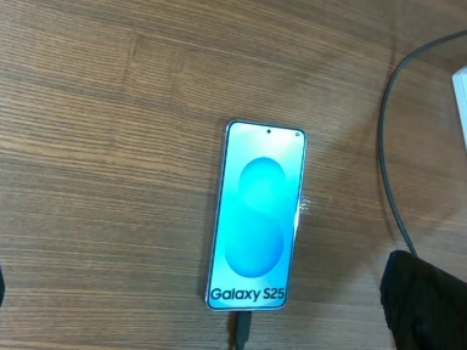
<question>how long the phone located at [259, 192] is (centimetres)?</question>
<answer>About 14.5cm.</answer>
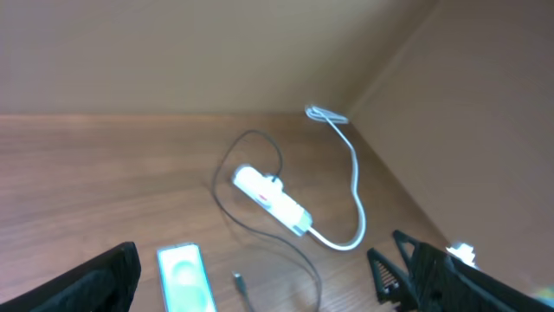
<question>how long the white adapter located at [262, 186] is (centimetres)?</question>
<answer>About 21.6cm.</answer>
